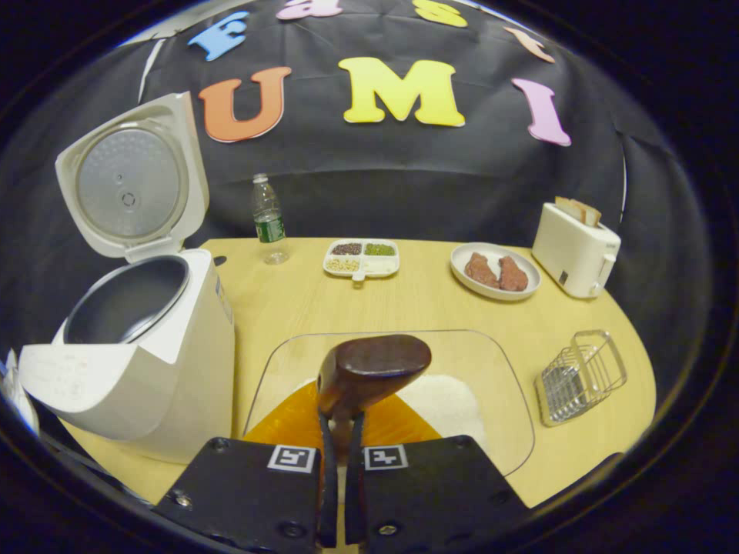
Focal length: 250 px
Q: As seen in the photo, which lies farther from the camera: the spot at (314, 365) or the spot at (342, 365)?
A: The spot at (314, 365).
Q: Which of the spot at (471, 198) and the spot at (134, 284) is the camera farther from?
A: The spot at (471, 198).
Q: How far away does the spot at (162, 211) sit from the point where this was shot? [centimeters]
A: 22.8 cm.
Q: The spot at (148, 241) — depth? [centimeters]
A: 24.5 cm.
